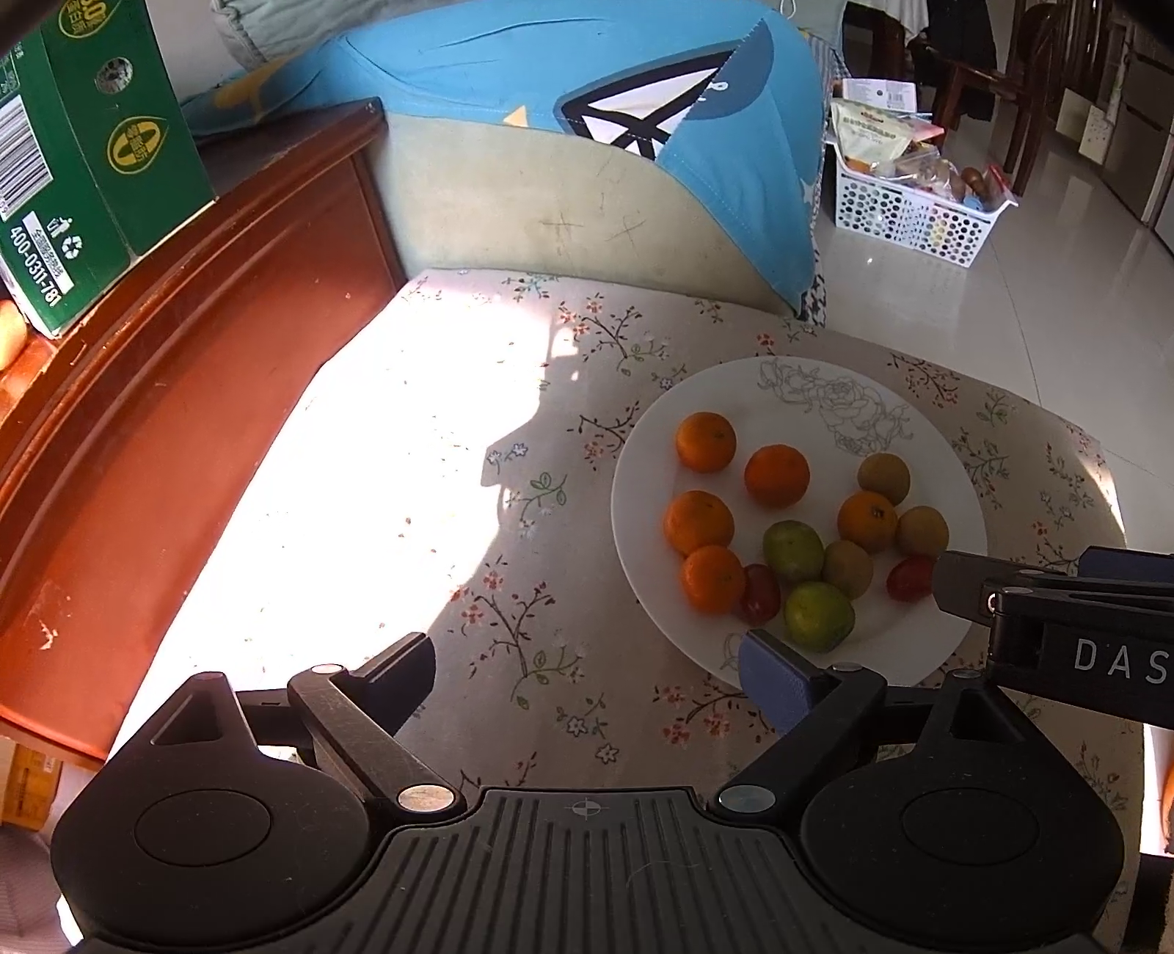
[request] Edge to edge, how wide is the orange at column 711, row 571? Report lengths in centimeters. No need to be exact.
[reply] approx. 3 centimeters
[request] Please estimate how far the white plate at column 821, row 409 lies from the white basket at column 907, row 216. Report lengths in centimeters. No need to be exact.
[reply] approx. 99 centimeters
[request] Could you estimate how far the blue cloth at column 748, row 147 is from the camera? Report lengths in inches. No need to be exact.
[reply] approx. 10 inches
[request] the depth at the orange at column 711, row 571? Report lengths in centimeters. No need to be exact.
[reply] approx. 22 centimeters
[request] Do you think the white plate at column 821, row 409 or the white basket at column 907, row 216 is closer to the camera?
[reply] the white plate
